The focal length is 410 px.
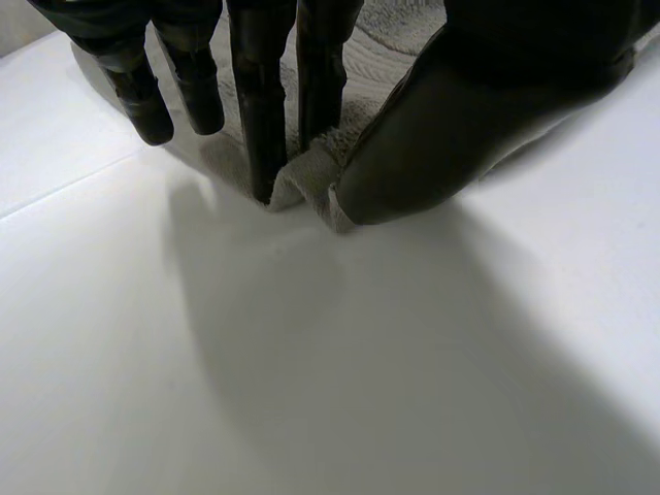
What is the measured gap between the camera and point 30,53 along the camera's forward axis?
0.448 meters
